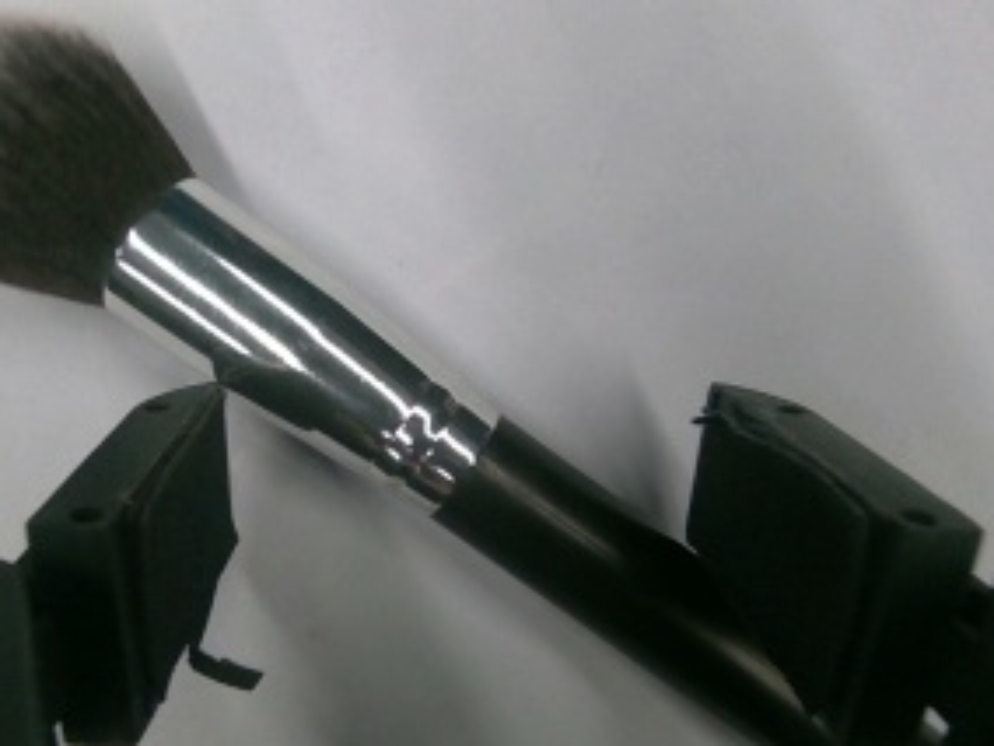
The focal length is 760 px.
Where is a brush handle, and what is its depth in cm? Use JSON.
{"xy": [530, 509], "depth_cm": 9.8}
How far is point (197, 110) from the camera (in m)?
0.11
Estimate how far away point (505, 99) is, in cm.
11.1
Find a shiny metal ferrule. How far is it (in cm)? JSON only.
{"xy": [208, 288], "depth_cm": 10.0}
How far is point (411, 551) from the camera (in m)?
0.11
